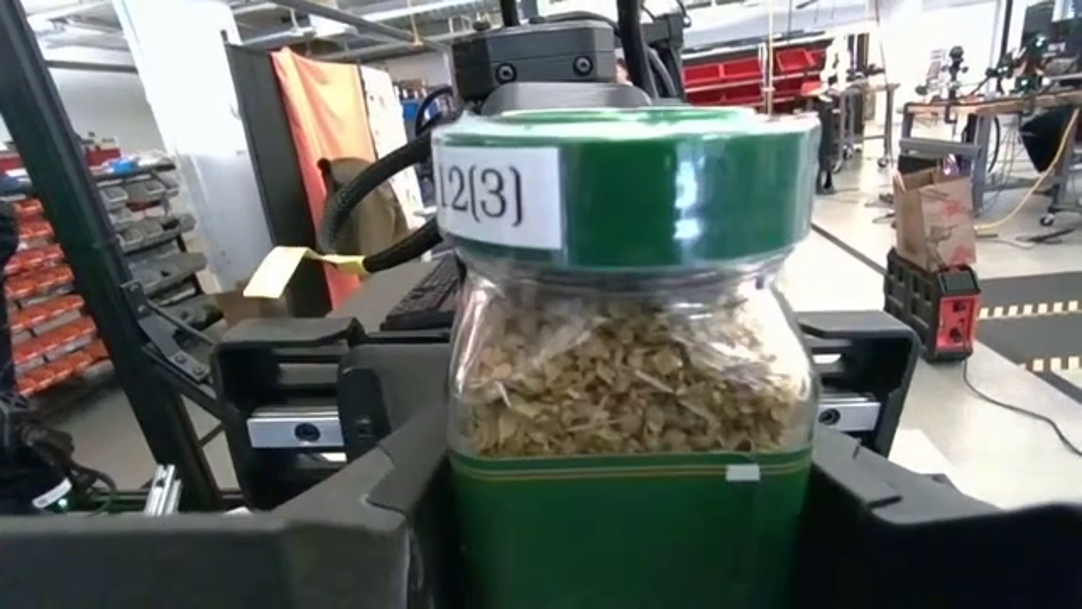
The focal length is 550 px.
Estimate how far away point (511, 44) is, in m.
0.194
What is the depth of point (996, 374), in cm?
205.2
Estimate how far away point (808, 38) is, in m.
4.682
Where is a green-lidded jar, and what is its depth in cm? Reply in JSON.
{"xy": [626, 213], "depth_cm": 5.8}
